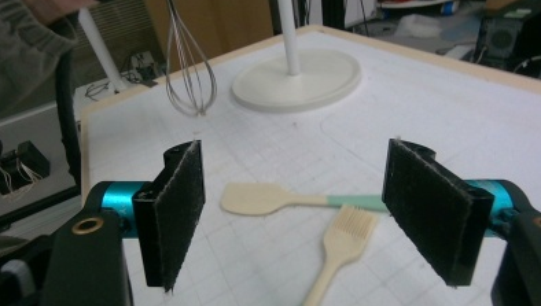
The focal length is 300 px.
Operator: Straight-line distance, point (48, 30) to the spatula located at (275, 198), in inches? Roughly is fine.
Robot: 12 inches
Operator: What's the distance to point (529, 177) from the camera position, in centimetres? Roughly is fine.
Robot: 26 centimetres
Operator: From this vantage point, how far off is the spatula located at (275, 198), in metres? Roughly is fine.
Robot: 0.29 metres
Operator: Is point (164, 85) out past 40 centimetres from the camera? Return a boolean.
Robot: true
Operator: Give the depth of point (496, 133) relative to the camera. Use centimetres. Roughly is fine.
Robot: 31 centimetres
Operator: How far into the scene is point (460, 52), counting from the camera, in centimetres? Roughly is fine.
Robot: 158 centimetres
